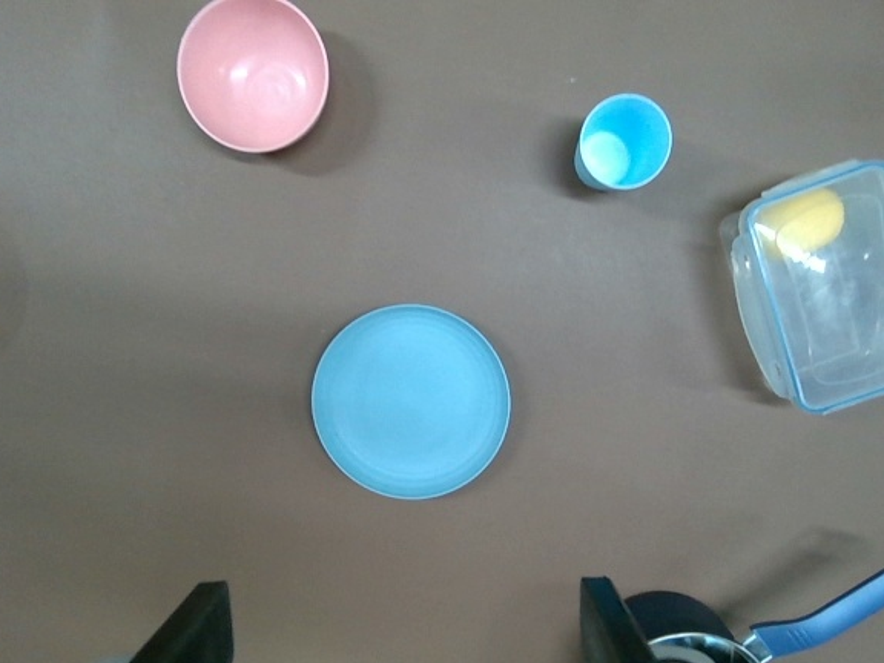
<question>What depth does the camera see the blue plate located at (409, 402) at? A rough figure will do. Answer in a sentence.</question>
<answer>The estimated depth of the blue plate located at (409, 402) from the camera is 0.62 m.</answer>
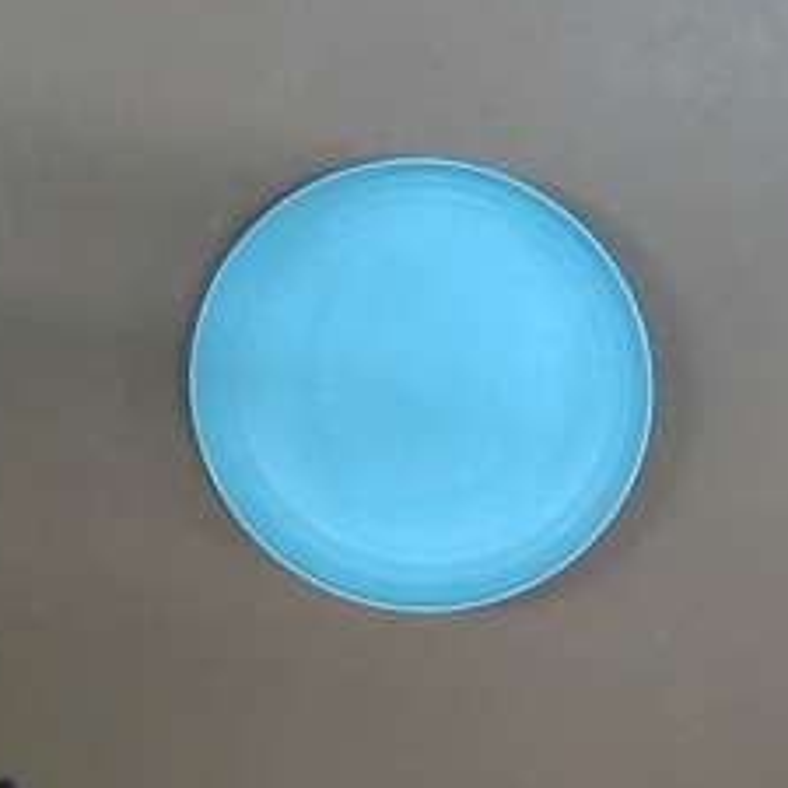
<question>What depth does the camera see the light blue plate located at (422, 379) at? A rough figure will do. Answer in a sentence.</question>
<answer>The estimated depth of the light blue plate located at (422, 379) from the camera is 0.61 m.</answer>
